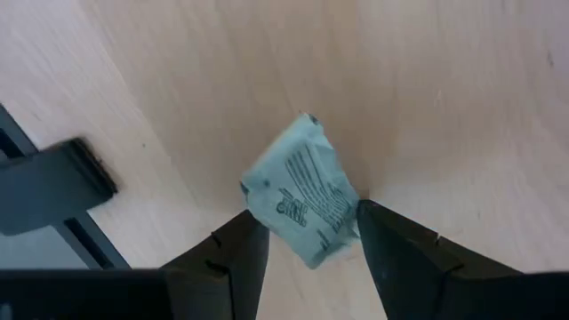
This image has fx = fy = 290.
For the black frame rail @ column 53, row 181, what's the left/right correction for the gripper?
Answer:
The left/right displacement of the black frame rail @ column 53, row 181 relative to the tool tip is 91 mm left.
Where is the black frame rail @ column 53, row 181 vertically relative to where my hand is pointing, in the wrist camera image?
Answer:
The up/down offset of the black frame rail @ column 53, row 181 from the tool axis, in the tool frame, is 15 mm up.
